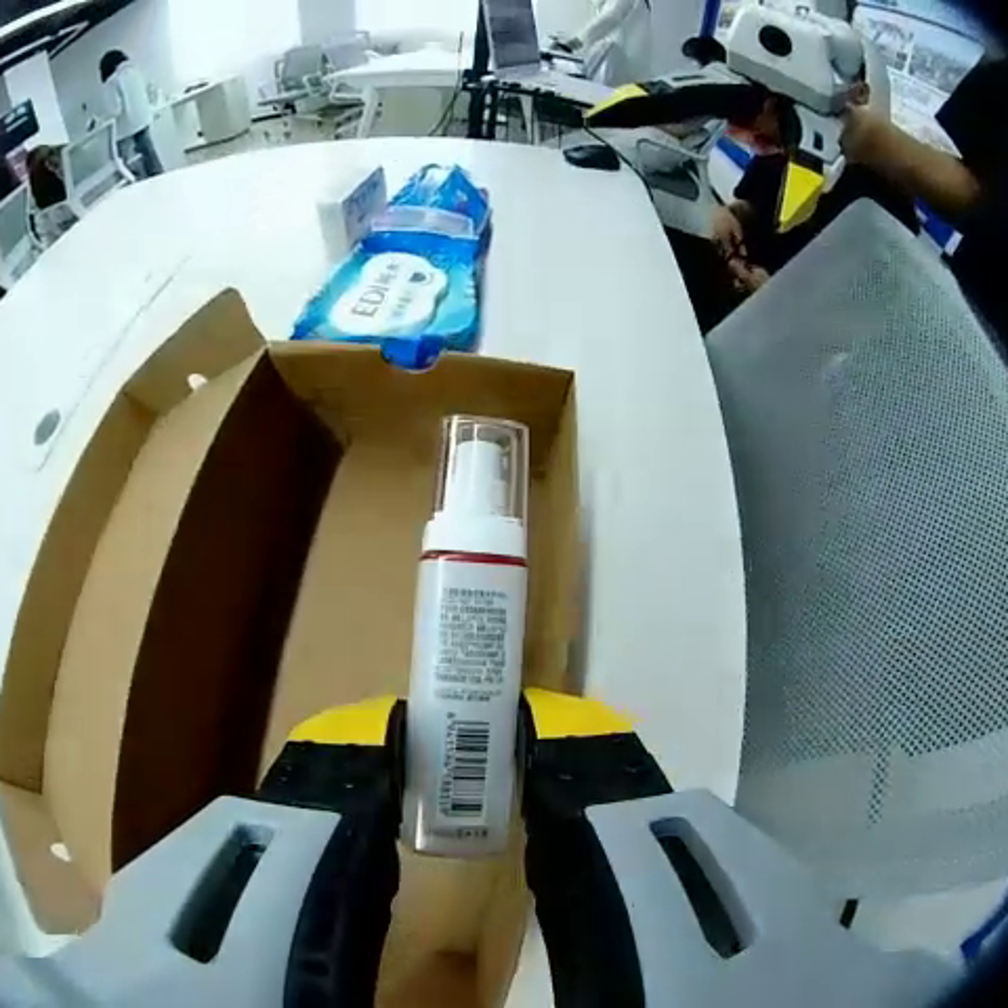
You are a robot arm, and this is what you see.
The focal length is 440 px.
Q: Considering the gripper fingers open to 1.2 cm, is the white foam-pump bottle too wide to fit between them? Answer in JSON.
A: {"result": true}
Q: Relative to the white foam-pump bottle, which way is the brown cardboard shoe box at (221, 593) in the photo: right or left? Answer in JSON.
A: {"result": "left"}
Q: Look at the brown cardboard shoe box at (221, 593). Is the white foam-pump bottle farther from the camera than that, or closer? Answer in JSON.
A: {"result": "closer"}
